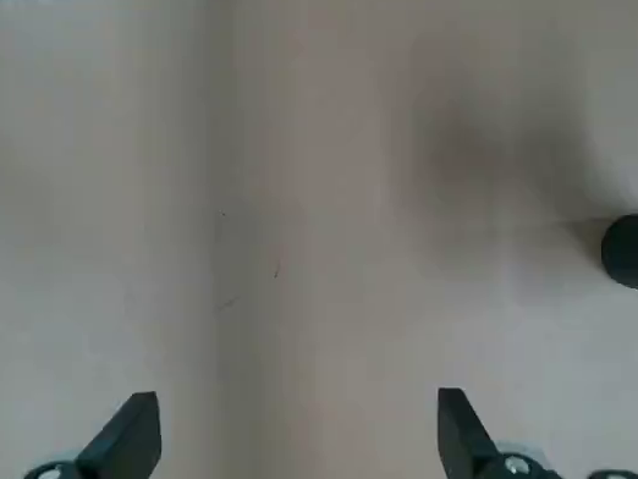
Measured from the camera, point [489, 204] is 23.5 in away.
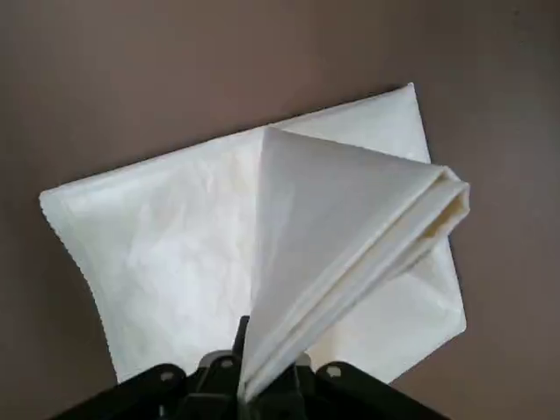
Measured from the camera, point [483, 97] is 12.4 in away.
